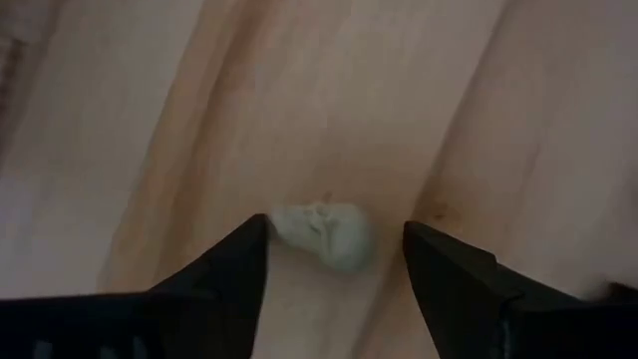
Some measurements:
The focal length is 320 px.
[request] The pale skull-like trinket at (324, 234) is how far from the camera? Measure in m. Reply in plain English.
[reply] That's 0.102 metres.
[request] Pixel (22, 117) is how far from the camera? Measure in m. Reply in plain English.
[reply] Approximately 0.107 metres.
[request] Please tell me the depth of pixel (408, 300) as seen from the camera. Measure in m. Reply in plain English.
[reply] About 0.115 metres from the camera.
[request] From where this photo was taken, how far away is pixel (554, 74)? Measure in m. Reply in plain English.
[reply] It's roughly 0.112 metres from the lens.
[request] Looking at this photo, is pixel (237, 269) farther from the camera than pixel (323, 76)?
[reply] No.
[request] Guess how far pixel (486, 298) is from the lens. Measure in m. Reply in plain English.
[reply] I'd estimate 0.064 metres.
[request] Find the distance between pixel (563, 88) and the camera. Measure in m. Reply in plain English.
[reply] Its depth is about 0.112 metres.
